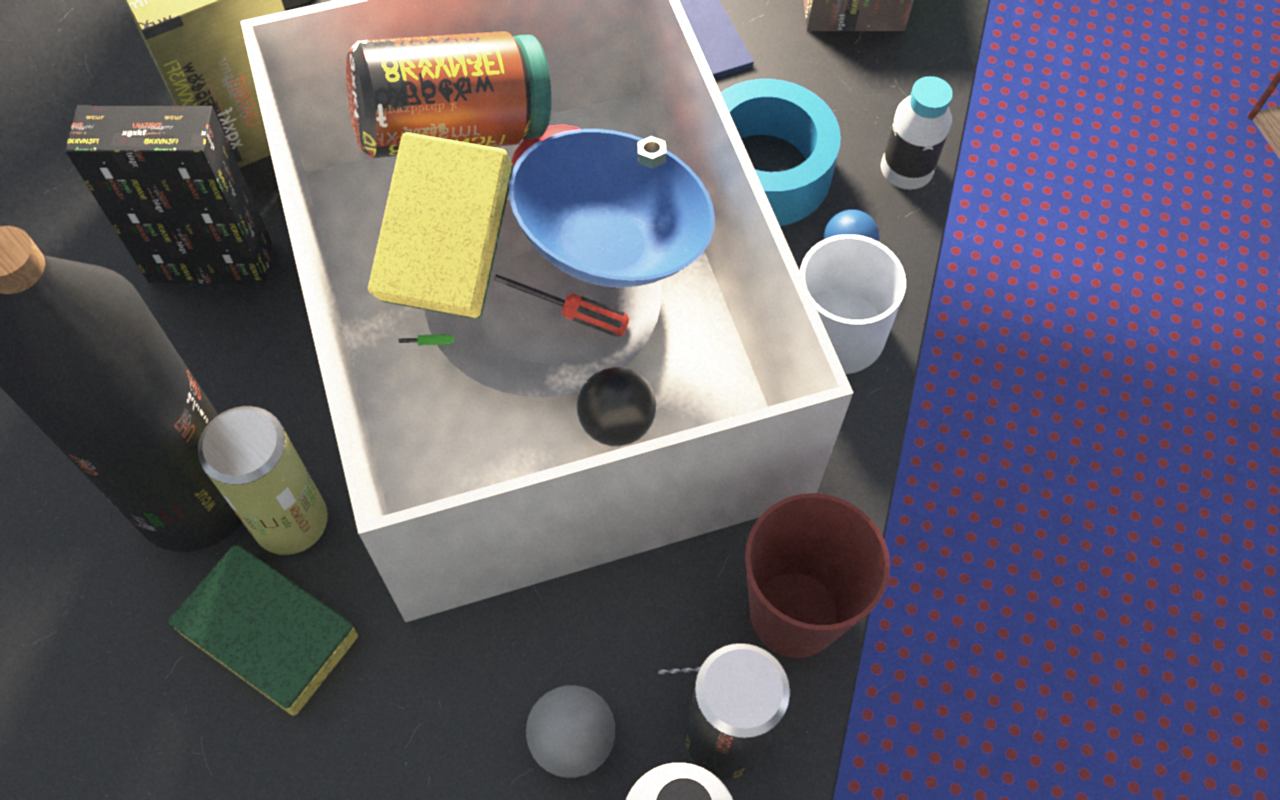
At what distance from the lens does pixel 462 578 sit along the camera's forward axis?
0.81 metres

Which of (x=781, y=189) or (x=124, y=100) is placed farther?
(x=124, y=100)

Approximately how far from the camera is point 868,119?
41.52 inches

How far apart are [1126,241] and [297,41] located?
1.50 m

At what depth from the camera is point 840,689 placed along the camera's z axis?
0.83m

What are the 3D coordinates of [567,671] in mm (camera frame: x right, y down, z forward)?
(-49, 183, 837)

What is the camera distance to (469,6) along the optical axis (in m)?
0.92

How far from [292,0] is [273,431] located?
49.9 cm

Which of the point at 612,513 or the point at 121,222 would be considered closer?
the point at 612,513

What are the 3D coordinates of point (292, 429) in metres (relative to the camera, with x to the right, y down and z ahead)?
(-0.256, 0.022, 0.916)

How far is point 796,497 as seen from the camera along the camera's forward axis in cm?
77.8

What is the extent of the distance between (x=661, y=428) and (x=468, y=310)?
185mm

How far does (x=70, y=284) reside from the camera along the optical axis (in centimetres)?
64.6

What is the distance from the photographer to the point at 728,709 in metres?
0.69

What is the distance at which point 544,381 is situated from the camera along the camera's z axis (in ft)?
3.01

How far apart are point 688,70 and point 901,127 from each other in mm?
190

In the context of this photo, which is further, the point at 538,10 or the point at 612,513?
the point at 538,10
